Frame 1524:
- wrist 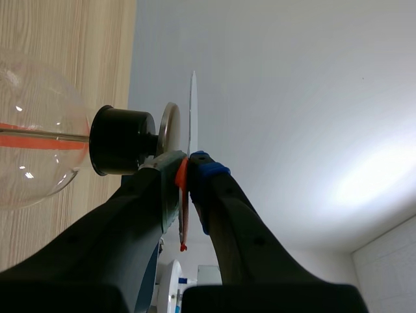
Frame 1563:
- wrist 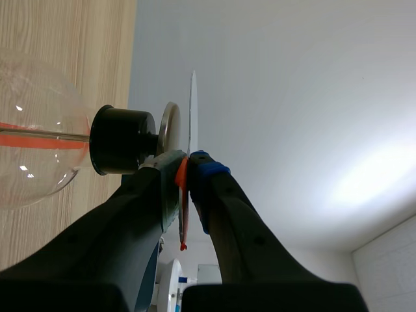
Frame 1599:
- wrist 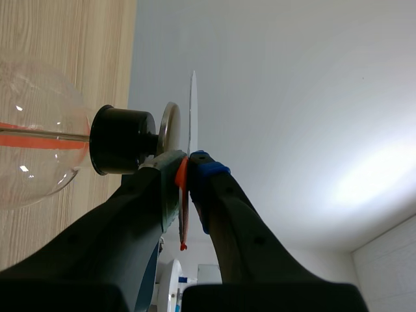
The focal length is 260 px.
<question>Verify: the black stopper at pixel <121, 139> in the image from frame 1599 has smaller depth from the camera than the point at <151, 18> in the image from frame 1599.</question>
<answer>Yes</answer>
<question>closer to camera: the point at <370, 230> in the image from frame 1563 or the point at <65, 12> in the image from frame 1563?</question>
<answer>The point at <65, 12> in the image from frame 1563</answer>
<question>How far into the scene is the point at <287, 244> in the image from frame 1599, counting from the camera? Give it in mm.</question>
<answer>Around 2551 millimetres</answer>
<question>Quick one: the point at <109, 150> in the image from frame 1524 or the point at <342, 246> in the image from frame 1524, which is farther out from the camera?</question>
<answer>The point at <342, 246> in the image from frame 1524</answer>
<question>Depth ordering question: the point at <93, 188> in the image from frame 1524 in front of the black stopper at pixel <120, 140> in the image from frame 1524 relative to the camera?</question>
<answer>No</answer>
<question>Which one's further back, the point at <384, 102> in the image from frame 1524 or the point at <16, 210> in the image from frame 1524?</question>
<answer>The point at <384, 102> in the image from frame 1524</answer>
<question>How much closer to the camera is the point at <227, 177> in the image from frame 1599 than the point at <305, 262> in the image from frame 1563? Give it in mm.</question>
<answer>2477 millimetres</answer>
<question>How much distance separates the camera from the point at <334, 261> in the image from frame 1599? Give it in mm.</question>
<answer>Around 2593 millimetres</answer>
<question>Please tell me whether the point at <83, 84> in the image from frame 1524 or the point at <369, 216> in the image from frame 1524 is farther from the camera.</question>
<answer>The point at <369, 216> in the image from frame 1524</answer>
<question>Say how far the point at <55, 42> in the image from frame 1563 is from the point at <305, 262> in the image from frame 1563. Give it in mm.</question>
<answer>Around 2844 millimetres</answer>
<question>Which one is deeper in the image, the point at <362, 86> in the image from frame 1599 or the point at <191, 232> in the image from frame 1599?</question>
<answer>The point at <191, 232> in the image from frame 1599</answer>
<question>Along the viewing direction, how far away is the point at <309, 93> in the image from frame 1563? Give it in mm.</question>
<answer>Around 1126 millimetres</answer>
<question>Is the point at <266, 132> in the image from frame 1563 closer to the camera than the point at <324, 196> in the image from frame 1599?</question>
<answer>Yes</answer>
